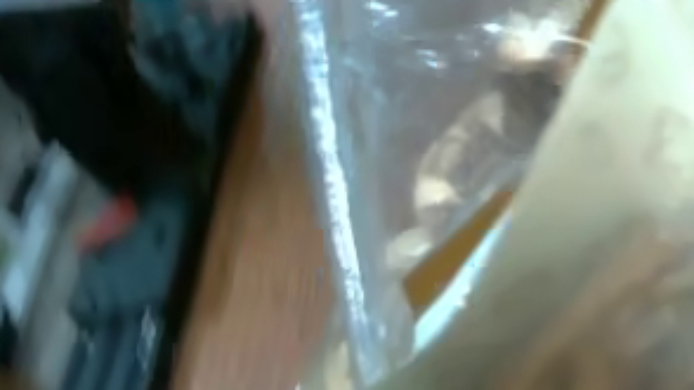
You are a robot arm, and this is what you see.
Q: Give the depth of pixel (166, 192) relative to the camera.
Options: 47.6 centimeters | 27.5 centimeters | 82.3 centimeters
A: 47.6 centimeters
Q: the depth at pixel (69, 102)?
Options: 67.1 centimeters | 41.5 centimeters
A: 41.5 centimeters
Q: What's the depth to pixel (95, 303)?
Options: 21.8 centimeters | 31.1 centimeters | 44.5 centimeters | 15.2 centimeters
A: 44.5 centimeters
